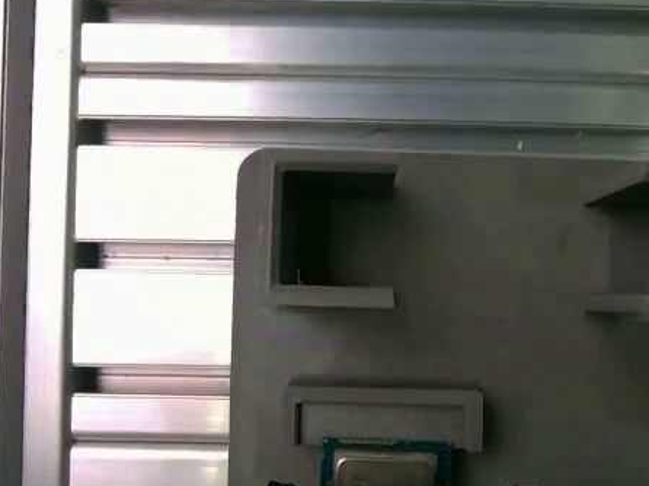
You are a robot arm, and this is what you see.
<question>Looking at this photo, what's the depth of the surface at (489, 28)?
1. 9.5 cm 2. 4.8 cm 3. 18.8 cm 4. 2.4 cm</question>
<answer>3.</answer>
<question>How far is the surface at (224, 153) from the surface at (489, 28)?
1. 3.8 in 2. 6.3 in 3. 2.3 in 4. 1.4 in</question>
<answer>1.</answer>
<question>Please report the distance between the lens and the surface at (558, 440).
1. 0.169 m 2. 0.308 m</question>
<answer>1.</answer>
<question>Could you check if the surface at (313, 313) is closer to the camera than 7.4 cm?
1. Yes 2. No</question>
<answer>2.</answer>
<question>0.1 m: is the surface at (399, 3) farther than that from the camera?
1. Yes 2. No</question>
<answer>1.</answer>
